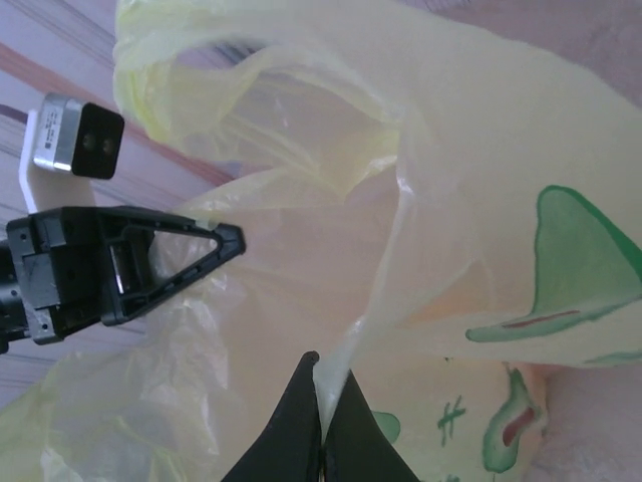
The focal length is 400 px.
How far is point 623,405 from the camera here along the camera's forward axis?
27.7 cm

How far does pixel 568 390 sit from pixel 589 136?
0.209 meters

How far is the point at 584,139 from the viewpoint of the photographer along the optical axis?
18.7cm

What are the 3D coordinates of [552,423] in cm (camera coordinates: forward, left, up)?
(29.9, -17.9, -14.1)

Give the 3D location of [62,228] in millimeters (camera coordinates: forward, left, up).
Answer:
(200, 130, 5)

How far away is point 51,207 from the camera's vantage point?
0.219m

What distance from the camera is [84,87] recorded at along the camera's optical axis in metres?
0.622

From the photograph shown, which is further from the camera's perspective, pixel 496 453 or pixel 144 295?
pixel 144 295

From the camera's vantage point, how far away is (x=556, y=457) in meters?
0.290

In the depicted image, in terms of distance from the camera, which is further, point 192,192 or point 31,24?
point 192,192

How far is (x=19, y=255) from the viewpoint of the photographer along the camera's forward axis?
7.81 inches

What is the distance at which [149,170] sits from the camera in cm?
70.8

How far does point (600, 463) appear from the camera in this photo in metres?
0.274

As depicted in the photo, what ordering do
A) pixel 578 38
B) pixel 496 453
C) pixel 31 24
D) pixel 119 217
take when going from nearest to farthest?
1. pixel 496 453
2. pixel 119 217
3. pixel 578 38
4. pixel 31 24

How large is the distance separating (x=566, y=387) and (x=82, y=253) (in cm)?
34.7

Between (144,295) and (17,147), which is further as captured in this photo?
(17,147)

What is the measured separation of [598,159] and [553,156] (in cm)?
2.3

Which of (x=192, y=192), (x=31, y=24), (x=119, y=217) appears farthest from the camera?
(x=192, y=192)

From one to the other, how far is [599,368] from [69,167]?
378mm

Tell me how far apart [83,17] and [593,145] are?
28.07 inches

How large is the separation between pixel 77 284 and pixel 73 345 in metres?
0.567

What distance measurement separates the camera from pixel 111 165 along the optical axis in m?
0.239

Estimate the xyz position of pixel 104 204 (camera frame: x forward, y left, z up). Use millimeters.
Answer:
(668, 364, 58)
